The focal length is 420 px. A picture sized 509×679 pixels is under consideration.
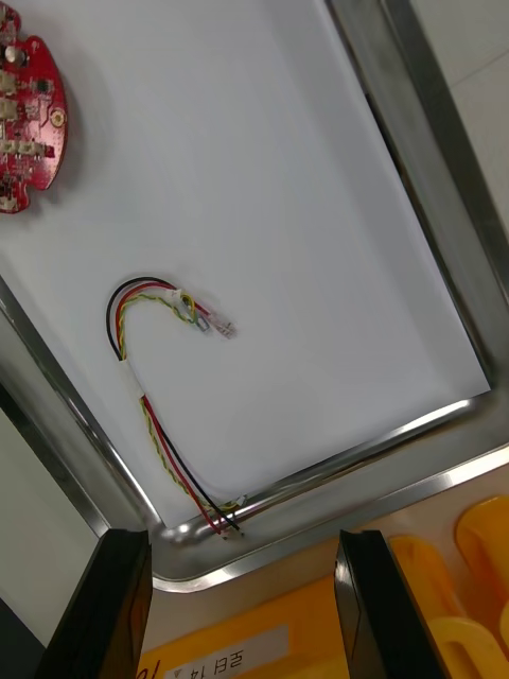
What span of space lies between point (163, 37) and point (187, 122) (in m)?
0.038

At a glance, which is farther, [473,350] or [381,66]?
[473,350]

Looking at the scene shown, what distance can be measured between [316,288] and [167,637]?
272 mm

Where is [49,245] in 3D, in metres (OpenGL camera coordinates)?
(-0.105, 0.050, -0.224)

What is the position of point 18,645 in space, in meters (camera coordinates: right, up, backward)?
(-0.172, -0.233, -0.315)

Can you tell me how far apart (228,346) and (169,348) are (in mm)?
33

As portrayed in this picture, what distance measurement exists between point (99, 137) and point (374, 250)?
0.495 ft

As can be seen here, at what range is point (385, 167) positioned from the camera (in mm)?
205

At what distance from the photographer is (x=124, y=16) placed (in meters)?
0.193

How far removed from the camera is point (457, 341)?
226 millimetres

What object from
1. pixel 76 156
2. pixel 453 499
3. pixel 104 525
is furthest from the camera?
pixel 453 499

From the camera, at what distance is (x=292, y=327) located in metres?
0.229

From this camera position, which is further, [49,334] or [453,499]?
[453,499]

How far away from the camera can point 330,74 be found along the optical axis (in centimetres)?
19.6

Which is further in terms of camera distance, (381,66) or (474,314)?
(474,314)

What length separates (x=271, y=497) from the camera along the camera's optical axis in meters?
0.255

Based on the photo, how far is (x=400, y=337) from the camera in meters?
0.227

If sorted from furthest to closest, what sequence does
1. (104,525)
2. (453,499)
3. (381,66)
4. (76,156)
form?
1. (453,499)
2. (104,525)
3. (76,156)
4. (381,66)

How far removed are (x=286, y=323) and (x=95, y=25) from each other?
0.170 m

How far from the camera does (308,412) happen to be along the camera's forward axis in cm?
24.2

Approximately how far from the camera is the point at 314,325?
0.228 meters

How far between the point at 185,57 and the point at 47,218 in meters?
0.106

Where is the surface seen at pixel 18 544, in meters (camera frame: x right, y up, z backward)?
(-0.156, -0.141, -0.284)
